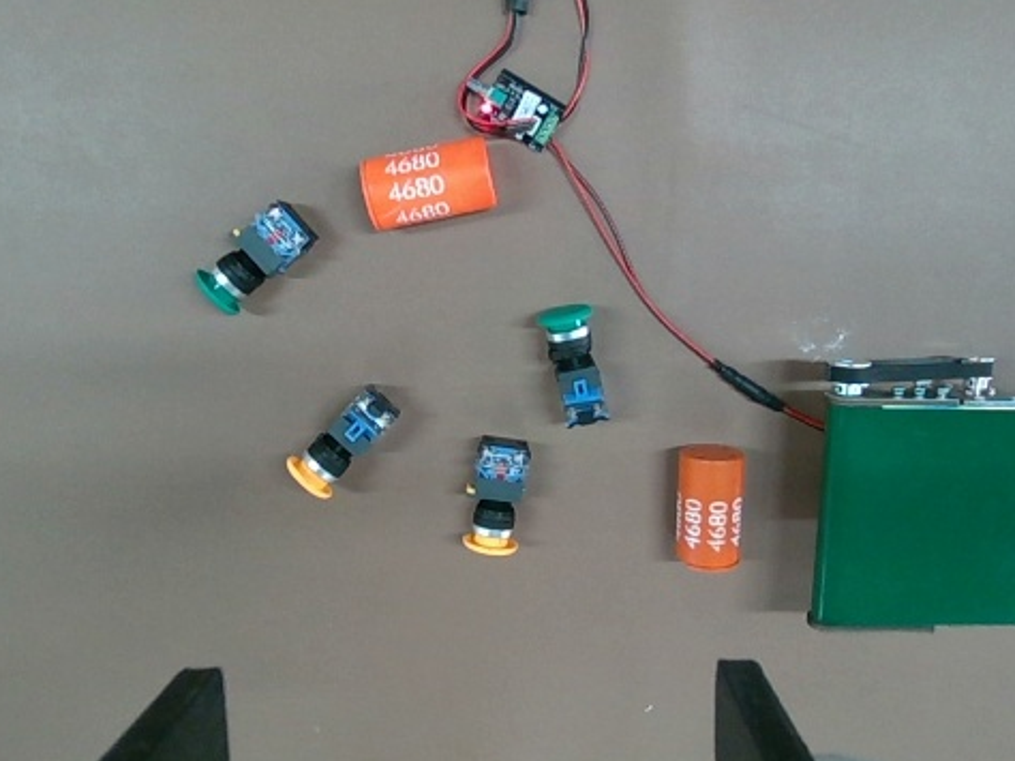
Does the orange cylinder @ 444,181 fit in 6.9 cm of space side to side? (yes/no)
Yes.

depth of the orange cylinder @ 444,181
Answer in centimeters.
Approximately 52.1 cm.

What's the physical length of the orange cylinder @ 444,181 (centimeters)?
Approximately 8.1 cm.

